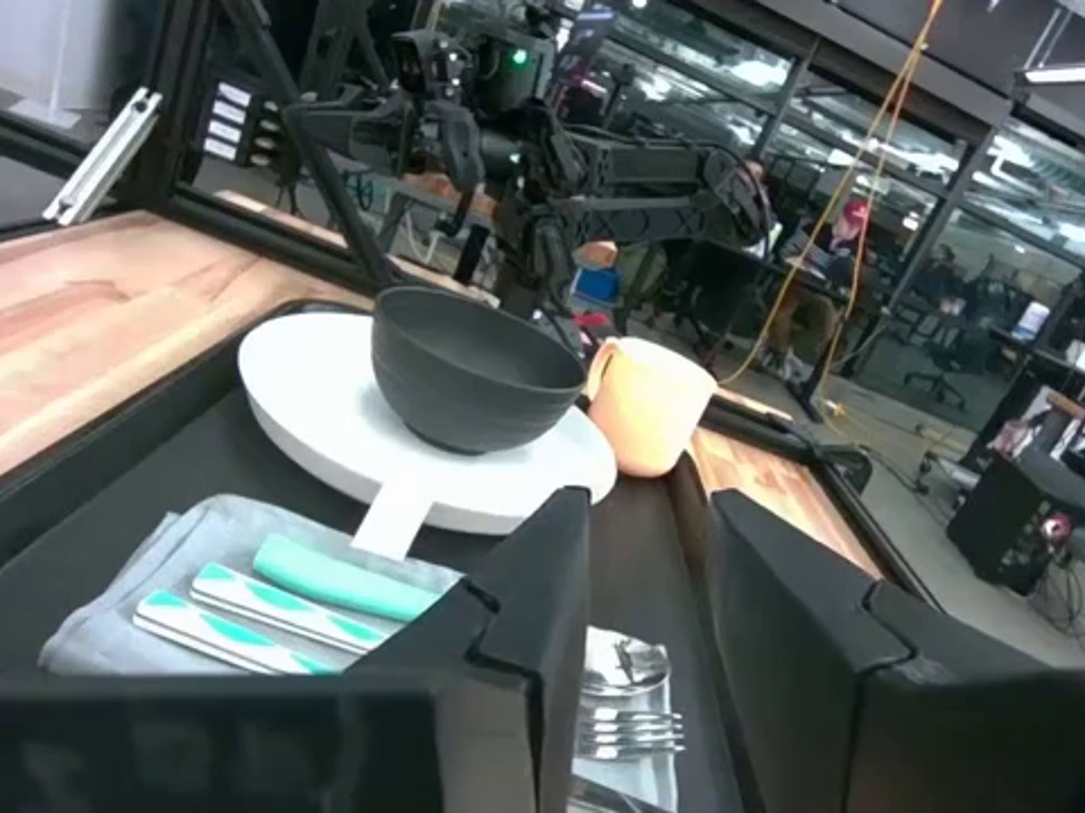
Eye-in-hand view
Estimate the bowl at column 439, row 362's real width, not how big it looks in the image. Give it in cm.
12.3 centimetres
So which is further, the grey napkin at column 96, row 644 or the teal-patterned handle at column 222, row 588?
the teal-patterned handle
